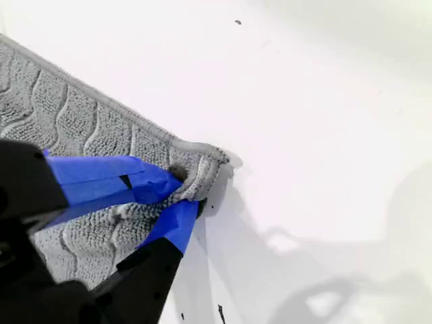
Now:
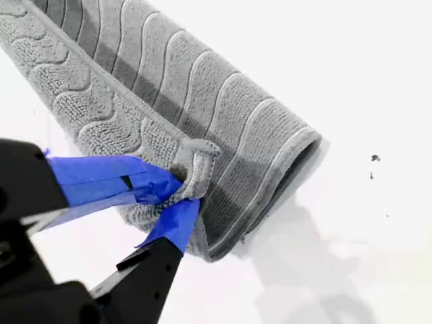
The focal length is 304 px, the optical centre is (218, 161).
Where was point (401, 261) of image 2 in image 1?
out of view
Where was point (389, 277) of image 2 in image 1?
out of view
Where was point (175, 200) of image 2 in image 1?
moved
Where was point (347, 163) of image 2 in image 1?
out of view
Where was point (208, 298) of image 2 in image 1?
out of view
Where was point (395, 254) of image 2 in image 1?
out of view
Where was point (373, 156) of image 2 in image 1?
out of view
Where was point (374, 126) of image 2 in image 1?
out of view
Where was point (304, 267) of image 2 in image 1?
out of view
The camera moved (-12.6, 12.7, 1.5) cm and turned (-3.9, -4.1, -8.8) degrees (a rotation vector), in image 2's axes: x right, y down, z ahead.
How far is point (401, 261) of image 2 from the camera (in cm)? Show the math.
Match in image 1: out of view, so can't triangulate
Estimated depth ≈ 14.5 cm
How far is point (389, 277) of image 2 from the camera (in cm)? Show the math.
Match in image 1: out of view, so can't triangulate
Estimated depth ≈ 15.0 cm
